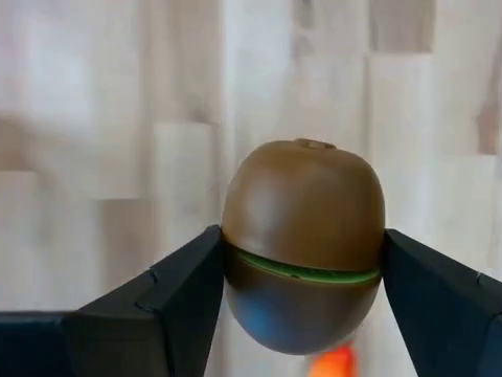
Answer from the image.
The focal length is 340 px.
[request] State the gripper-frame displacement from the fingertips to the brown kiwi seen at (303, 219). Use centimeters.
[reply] 0.2 centimetres to the left, 1.6 centimetres up and 1.1 centimetres back from the fingertips.
